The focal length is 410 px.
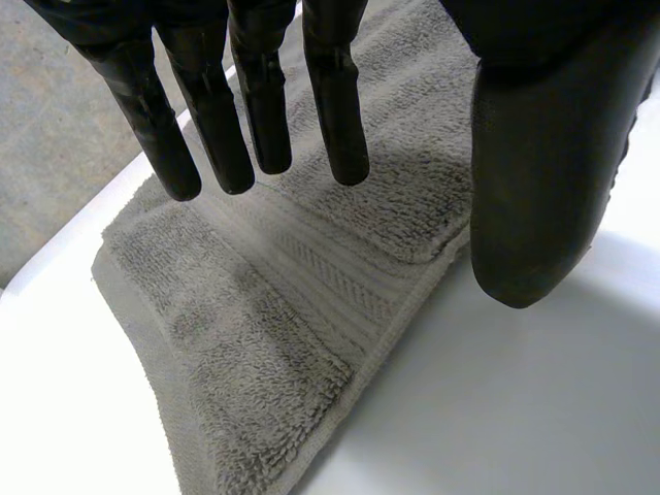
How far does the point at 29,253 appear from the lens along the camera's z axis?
591 mm

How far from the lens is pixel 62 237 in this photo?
0.567m

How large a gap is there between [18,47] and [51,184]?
17.4cm

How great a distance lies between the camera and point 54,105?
21.41 inches

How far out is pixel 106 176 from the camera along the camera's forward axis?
60.2cm

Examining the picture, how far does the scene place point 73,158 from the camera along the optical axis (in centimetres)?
57.6

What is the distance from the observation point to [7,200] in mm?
557

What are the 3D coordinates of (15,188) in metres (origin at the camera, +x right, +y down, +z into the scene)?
(-0.437, -0.087, 0.556)

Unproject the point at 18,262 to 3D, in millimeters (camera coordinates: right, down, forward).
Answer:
(-459, 17, 588)

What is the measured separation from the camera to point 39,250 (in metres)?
0.584

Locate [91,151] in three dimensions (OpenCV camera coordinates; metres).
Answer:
(-0.348, -0.145, 0.583)

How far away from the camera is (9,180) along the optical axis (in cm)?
55.0

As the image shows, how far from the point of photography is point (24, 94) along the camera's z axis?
526 millimetres
